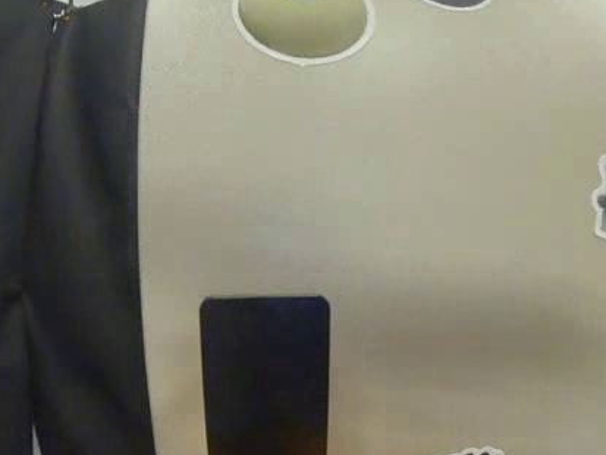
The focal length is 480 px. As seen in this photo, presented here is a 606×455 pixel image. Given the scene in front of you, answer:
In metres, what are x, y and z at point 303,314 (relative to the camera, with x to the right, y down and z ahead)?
(0.000, 0.023, 0.109)

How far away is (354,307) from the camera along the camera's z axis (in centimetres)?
14.2

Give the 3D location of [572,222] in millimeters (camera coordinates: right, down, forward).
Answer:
(104, -6, 161)

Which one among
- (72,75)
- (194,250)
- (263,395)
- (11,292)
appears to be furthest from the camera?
(72,75)

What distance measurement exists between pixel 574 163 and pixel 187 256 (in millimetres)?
150

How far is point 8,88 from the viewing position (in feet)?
1.368

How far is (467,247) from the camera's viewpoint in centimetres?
15.1

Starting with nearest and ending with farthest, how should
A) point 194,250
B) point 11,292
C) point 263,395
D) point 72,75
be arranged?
point 263,395 < point 194,250 < point 11,292 < point 72,75

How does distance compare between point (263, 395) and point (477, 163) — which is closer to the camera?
point (263, 395)

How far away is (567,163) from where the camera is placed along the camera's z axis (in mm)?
163

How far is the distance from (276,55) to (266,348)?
0.108 m

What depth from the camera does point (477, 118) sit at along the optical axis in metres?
0.158

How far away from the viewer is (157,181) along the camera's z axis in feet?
0.448

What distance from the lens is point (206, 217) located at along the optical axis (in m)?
0.138

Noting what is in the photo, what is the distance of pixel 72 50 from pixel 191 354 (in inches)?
21.31

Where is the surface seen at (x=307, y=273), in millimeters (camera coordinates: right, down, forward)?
(1, 16, 141)

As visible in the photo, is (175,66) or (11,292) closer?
(175,66)

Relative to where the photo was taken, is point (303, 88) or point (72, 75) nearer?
point (303, 88)

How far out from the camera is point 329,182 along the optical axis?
0.147 m

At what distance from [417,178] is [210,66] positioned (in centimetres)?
7.9

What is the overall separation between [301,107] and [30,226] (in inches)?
14.66

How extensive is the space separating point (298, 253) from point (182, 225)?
36 millimetres

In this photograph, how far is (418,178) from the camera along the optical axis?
0.151 meters
